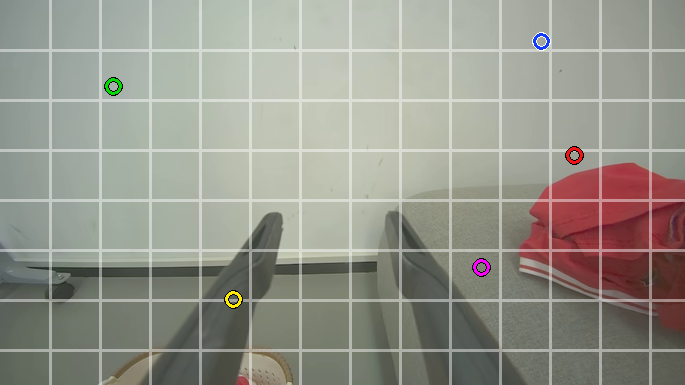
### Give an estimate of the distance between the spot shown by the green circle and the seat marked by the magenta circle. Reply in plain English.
Just about 0.766 metres.

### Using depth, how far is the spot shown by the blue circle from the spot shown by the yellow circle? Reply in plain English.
I get 0.682 metres.

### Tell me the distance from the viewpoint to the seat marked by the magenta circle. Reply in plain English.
I'd estimate 0.304 metres.

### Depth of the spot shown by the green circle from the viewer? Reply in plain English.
Roughly 0.528 metres.

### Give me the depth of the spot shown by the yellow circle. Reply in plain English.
Estimated at 0.070 metres.

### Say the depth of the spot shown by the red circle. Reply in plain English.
I'd estimate 0.584 metres.

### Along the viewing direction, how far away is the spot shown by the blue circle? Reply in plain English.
About 0.480 metres.

